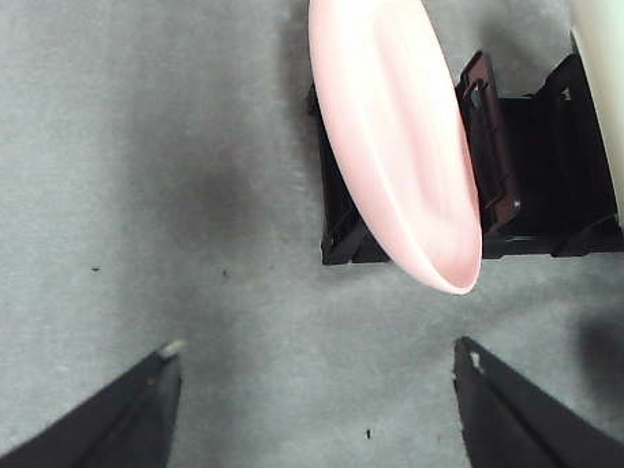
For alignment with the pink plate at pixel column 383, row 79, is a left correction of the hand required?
Nope

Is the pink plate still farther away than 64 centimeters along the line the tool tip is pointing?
Nope

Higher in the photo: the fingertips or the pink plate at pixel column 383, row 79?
The pink plate at pixel column 383, row 79

